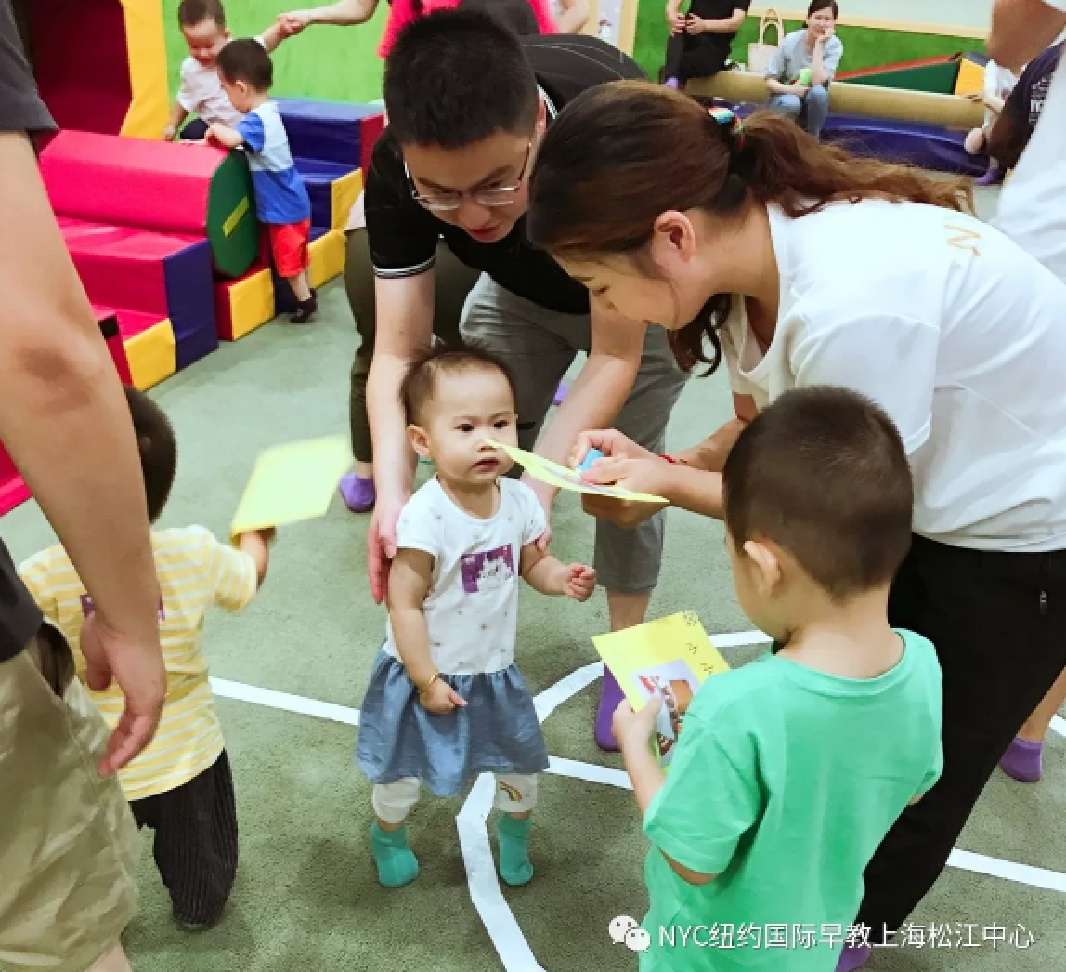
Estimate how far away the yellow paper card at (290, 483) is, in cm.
169.3
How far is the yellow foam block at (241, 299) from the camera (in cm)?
415.2
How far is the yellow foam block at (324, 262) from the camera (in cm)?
469.1
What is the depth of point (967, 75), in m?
8.203
